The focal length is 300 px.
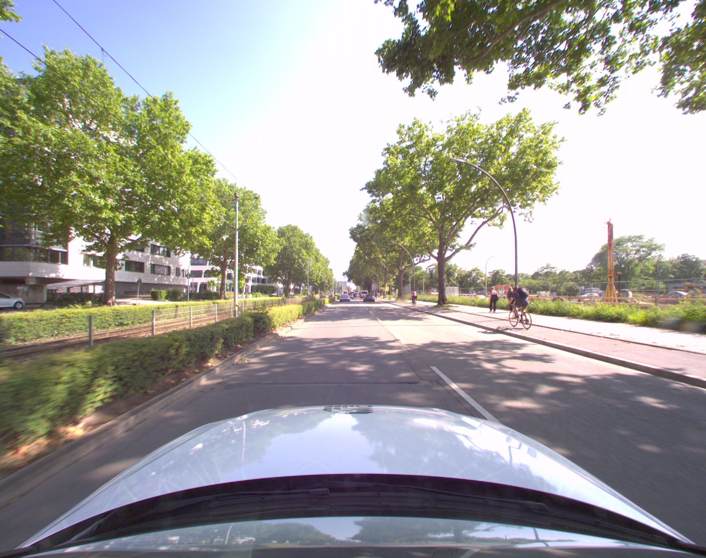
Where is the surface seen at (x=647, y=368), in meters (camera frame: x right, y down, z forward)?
(5.88, 1.77, 6.14)

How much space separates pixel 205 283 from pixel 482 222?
69086mm

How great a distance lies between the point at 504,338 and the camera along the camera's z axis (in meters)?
10.4

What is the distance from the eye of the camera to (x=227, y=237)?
51.1 meters

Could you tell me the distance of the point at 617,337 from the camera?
941 centimetres

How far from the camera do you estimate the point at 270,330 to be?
35.5ft

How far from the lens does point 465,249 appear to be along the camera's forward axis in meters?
28.1

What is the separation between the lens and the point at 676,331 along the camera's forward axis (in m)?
10.5

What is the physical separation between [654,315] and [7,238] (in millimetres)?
52838

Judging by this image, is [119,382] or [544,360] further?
[544,360]

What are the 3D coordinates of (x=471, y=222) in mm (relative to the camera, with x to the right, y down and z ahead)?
(10836, -5072, 28240)

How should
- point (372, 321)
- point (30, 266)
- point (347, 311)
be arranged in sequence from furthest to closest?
point (30, 266), point (347, 311), point (372, 321)

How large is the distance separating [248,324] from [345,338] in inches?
128

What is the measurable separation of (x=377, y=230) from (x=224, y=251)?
31.1 metres

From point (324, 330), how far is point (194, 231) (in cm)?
2354

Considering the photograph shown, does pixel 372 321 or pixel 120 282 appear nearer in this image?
pixel 372 321

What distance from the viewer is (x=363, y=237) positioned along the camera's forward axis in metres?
49.5

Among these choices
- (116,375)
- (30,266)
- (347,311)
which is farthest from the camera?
(30,266)

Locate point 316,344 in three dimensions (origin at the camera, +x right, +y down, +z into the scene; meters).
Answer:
(-1.12, 1.97, 9.01)

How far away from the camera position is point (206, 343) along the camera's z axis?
19.5 feet

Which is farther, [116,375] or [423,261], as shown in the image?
[423,261]

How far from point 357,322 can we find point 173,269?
52.7 m

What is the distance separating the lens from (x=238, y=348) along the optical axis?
25.8ft
